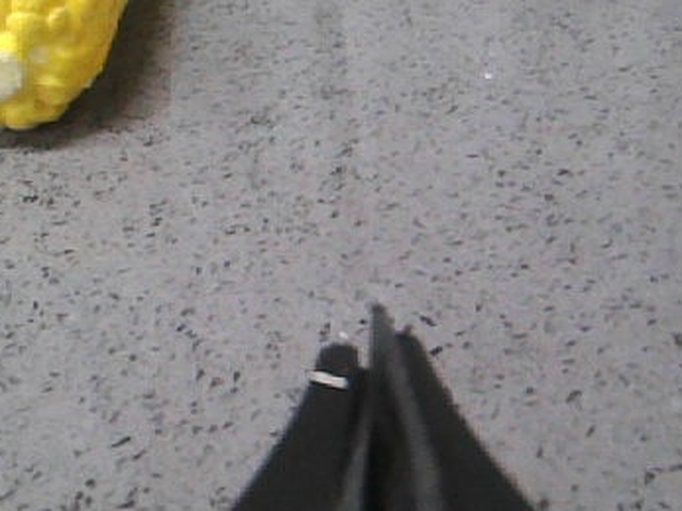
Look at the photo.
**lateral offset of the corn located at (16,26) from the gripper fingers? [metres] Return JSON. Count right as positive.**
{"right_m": -0.092}

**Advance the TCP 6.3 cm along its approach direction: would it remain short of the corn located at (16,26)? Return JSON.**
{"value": true}

